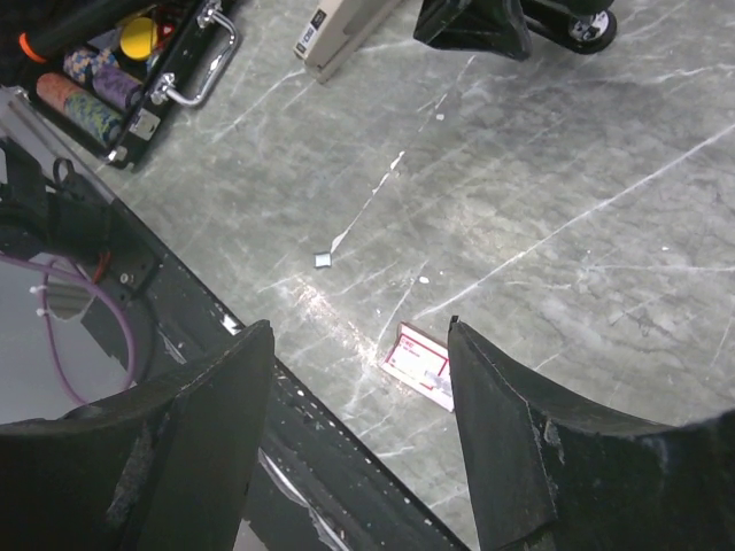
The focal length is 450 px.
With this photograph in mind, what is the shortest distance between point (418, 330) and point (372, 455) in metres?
0.105

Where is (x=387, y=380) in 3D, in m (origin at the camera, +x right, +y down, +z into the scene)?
(0.009, 0.086, 0.362)

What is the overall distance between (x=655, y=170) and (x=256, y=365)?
1.045 feet

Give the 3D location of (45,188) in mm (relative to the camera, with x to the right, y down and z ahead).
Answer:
(-317, -81, 428)

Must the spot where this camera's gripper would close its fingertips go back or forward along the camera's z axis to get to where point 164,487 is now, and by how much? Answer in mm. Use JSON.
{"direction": "back", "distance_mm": 76}

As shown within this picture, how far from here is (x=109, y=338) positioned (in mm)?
475

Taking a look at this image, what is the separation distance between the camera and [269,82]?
46.6 centimetres

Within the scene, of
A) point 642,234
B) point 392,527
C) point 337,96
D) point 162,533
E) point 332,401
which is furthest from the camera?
point 337,96

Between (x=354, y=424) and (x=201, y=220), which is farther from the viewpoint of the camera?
(x=201, y=220)

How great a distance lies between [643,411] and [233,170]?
41.2 centimetres

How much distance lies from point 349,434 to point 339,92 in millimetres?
311

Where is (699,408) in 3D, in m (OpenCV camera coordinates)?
(0.207, 0.086, 0.285)

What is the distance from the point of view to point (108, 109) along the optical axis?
0.490 metres

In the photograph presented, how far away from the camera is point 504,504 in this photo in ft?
0.272

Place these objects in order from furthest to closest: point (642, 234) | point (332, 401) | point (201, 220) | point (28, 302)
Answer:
point (28, 302) → point (201, 220) → point (332, 401) → point (642, 234)

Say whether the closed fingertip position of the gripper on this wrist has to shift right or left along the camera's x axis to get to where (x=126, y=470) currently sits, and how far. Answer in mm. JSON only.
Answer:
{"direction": "left", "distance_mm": 30}

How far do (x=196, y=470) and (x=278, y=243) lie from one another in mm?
349

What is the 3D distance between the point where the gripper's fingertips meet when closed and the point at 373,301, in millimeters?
230

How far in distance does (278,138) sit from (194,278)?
164 millimetres

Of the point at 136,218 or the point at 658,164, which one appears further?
the point at 136,218

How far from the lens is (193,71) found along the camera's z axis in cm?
50.2

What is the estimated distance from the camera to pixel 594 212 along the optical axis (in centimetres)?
32.9

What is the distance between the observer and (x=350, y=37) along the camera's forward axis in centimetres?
42.7

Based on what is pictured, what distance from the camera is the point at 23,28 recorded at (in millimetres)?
543

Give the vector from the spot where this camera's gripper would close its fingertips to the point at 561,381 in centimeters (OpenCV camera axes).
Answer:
(13.6, 5.8, 16.7)

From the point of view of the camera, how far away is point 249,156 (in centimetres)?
45.7
